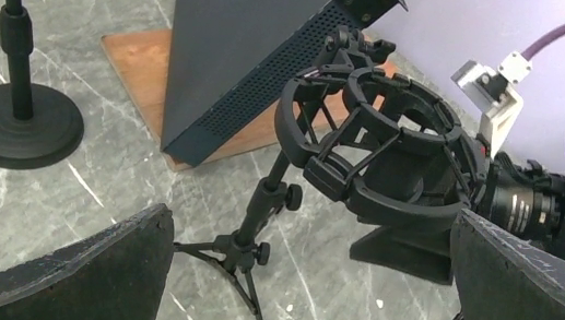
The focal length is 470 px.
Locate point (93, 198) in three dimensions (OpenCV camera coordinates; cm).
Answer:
(-18.8, 3.8, 49.5)

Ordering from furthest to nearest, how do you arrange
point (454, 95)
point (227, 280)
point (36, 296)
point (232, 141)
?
point (454, 95), point (232, 141), point (227, 280), point (36, 296)

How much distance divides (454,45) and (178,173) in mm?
551

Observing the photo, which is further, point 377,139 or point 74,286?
point 377,139

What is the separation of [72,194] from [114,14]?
0.301 meters

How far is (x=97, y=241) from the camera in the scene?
0.367ft

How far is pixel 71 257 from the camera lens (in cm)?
10.1

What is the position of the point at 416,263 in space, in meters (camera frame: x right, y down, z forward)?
(0.102, 0.078, 0.348)

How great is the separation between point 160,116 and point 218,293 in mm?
225

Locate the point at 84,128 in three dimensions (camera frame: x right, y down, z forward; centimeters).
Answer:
(-21.7, -3.5, 54.5)

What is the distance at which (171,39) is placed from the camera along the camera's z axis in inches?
25.00

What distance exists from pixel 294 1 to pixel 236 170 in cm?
22.2

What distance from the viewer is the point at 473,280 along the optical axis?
0.121m

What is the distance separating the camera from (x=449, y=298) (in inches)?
21.61

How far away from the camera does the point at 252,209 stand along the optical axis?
38.8 centimetres

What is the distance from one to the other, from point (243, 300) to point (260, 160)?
0.609ft

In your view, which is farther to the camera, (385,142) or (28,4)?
(28,4)

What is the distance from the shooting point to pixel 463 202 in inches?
7.10

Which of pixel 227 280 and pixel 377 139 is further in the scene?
pixel 227 280

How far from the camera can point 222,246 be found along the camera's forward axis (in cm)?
44.8

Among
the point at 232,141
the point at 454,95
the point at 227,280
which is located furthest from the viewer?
the point at 454,95

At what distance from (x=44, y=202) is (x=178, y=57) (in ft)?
0.735

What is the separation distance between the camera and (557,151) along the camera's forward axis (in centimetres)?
75.8
